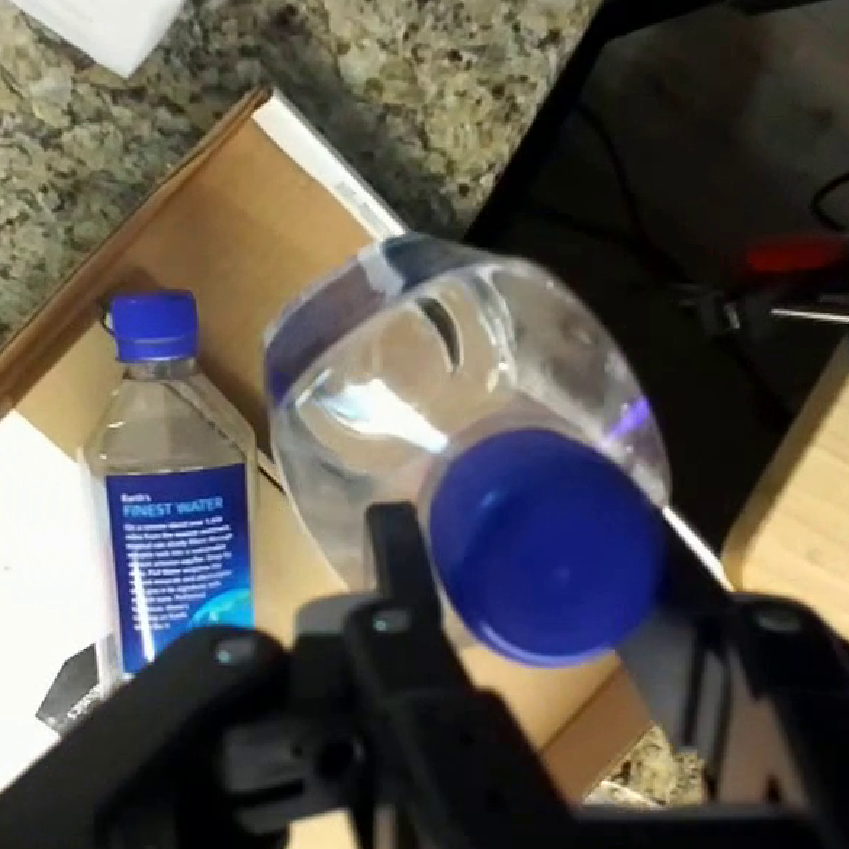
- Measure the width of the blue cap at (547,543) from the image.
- 36 mm
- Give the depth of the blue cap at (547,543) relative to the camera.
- 150 mm
